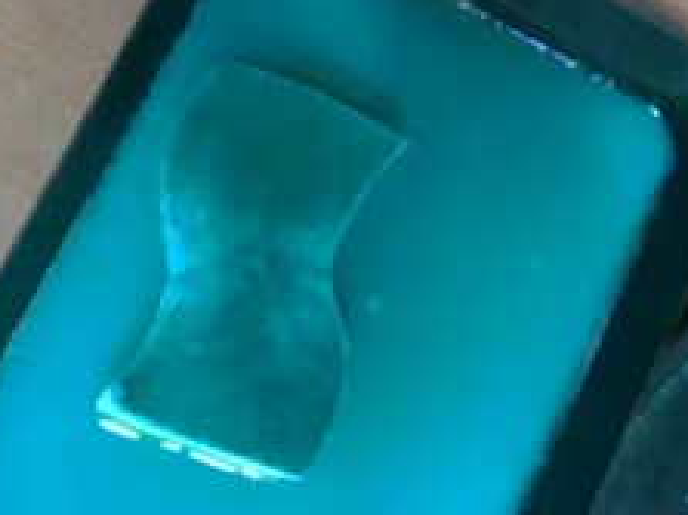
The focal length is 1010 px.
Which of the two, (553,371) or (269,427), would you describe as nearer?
(269,427)

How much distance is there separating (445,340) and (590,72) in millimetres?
110

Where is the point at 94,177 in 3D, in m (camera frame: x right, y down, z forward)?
(-0.080, -0.025, 0.322)

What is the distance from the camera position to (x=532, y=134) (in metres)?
0.35

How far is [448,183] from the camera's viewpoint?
1.135 feet

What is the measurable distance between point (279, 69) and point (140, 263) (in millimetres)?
81

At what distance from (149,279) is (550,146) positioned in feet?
0.48

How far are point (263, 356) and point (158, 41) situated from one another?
110 millimetres

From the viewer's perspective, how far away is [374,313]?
33.5 centimetres

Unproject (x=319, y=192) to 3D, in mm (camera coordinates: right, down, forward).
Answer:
(-8, -20, 314)

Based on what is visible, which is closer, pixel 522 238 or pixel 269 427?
pixel 269 427

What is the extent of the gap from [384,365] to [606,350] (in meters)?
0.08

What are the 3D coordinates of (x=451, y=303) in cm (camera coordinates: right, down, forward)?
(3.6, 1.6, 34.0)

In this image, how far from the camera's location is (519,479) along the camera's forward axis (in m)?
0.34

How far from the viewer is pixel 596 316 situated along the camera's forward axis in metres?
0.35

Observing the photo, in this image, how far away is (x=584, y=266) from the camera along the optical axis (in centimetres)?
35.2

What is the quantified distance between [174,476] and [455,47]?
0.571 feet

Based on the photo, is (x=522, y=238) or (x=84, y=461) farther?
(x=522, y=238)

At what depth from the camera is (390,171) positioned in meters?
0.34

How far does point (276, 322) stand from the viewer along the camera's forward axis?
11.90 inches

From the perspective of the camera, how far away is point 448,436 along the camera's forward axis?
0.33 m
